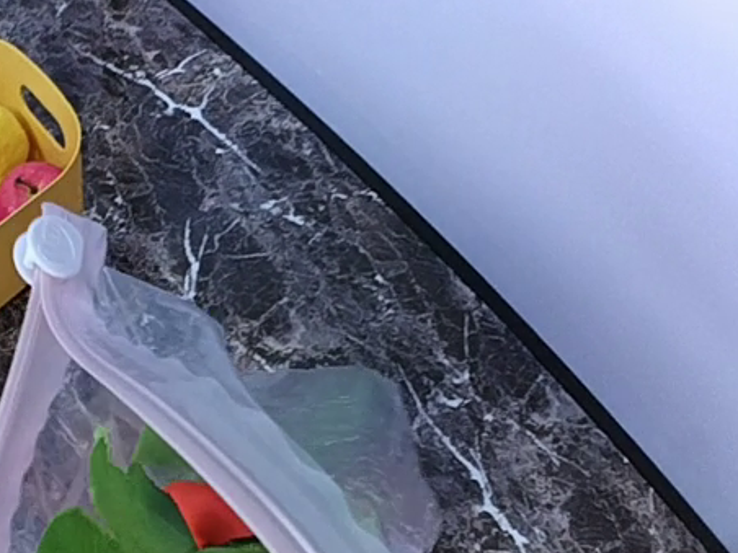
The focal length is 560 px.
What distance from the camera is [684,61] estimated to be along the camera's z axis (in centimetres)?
31.4

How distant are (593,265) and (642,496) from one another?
24.6 centimetres

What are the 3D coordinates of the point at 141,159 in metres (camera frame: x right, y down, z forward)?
(-0.217, -0.113, 0.497)

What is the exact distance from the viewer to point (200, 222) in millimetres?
485

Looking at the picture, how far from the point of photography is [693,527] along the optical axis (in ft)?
1.659

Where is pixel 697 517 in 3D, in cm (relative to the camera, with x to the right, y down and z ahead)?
(36.9, 26.5, 51.0)

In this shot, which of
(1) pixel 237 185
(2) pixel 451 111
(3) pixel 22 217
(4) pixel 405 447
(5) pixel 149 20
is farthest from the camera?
(5) pixel 149 20

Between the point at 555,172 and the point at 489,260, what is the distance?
0.135 m

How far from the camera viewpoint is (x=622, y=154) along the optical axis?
387 millimetres

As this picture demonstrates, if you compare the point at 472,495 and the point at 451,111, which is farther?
the point at 451,111

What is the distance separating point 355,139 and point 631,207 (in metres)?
0.297

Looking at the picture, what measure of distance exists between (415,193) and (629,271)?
23.0 centimetres

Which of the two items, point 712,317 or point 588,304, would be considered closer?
point 712,317

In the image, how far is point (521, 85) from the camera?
1.365 feet

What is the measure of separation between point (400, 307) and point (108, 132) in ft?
1.089

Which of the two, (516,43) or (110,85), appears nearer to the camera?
(516,43)

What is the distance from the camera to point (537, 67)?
39.7 cm

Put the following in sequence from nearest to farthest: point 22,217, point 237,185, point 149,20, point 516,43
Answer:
point 22,217 → point 516,43 → point 237,185 → point 149,20

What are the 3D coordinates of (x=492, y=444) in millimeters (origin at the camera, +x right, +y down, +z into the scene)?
(109, 147, 470)

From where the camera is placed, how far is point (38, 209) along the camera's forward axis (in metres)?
0.337

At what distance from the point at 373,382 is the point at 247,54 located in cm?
41.9

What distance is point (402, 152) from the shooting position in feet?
1.799

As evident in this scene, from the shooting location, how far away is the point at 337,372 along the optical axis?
1.491 feet
